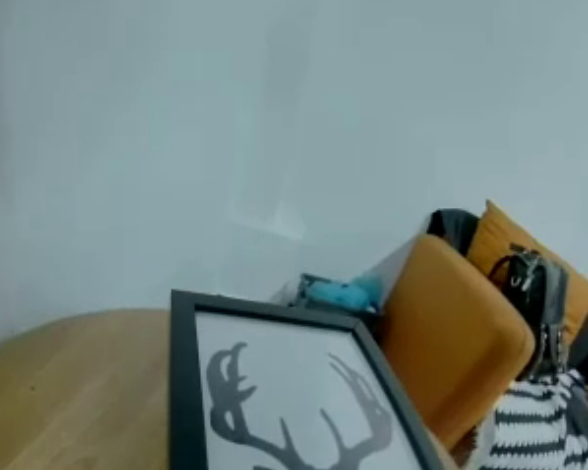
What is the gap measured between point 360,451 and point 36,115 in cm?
38.3

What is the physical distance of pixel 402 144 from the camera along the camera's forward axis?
97.3 cm

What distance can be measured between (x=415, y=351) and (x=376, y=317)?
22.4cm

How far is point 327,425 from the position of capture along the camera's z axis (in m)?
0.131

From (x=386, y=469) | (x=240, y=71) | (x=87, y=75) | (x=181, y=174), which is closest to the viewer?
(x=386, y=469)

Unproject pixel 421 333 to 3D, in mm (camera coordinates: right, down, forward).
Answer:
(342, 231, 775)

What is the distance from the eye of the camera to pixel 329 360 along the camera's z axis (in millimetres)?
164

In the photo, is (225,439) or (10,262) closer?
(225,439)

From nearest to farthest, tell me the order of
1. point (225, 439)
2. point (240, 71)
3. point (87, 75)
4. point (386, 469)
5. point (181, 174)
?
point (225, 439) → point (386, 469) → point (87, 75) → point (181, 174) → point (240, 71)

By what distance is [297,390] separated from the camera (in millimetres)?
139

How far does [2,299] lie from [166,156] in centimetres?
35.2

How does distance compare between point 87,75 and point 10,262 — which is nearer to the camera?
point 10,262

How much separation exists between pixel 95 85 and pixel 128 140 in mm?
100

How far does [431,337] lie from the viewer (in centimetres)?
72.4

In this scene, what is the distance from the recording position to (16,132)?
0.212m

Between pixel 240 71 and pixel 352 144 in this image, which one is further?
pixel 352 144

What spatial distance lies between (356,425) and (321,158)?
0.892 metres

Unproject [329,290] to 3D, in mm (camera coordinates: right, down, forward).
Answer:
(119, 175, 1013)

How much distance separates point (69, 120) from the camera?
0.908ft

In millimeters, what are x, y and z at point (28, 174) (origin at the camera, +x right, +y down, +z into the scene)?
(-258, -86, 236)

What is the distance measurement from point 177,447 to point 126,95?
1.392ft

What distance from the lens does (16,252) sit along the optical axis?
0.237m

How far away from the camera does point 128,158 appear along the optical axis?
0.400 meters
